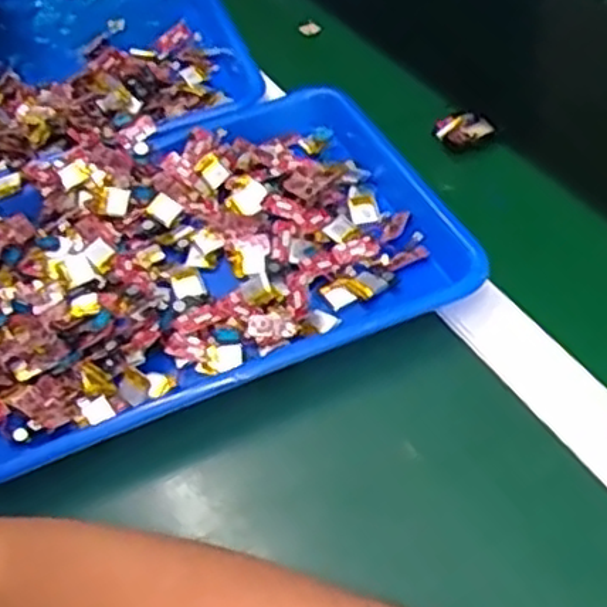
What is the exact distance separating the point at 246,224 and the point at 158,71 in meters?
0.185

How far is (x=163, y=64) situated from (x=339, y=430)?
0.357 meters

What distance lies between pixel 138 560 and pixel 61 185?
1.088ft

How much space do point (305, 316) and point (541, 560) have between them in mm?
193

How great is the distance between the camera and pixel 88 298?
54.2 centimetres

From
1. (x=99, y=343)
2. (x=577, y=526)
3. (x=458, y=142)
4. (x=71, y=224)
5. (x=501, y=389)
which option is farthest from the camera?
(x=458, y=142)

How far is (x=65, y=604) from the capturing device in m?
0.342

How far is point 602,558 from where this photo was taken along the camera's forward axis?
416 millimetres

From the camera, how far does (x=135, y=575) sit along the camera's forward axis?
1.157ft

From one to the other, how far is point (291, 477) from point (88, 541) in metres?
0.131

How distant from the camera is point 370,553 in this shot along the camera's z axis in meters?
0.436

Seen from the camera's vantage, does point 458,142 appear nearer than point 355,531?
No

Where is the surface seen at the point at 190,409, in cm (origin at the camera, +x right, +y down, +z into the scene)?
(-6.6, 6.1, 50.5)

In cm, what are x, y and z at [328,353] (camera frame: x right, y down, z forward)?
(1.5, 3.0, 51.6)

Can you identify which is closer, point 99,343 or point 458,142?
point 99,343

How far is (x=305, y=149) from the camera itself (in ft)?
2.129

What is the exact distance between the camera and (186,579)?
35.6 centimetres

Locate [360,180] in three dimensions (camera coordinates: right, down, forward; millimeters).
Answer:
(39, -84, 607)

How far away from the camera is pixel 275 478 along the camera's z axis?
0.467 m

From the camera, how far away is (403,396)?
0.487m

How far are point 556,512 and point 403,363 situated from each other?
119mm

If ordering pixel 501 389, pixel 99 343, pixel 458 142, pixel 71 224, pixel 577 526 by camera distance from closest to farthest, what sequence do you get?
pixel 577 526
pixel 501 389
pixel 99 343
pixel 71 224
pixel 458 142

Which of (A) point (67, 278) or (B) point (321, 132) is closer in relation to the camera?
(A) point (67, 278)
